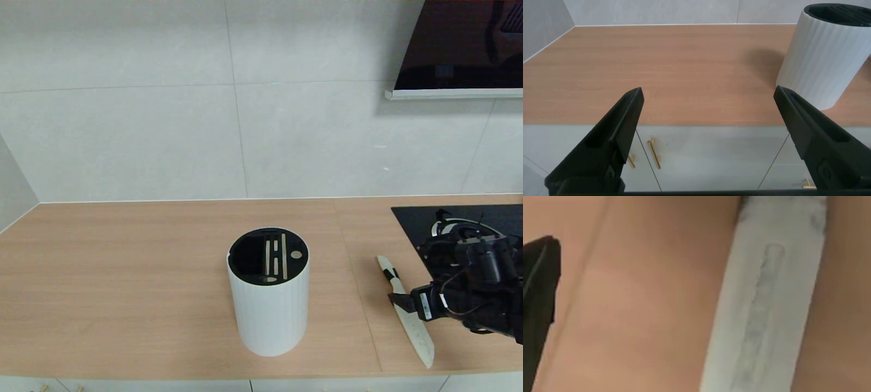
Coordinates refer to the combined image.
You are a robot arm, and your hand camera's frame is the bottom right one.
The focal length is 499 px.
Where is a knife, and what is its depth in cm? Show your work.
Position in the image: (779, 277)
Edge pixels: (734, 240), (820, 260)
Span in the image = √((820 - 734)² + (260 - 240)²) = 88 px
Real span ≈ 4.1 cm
Depth = focal length × real span / span in the image = 499 × 4.1 / 88 = 23.2 cm
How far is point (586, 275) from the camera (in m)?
0.241
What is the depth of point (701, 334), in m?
0.235
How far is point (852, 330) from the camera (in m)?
0.236
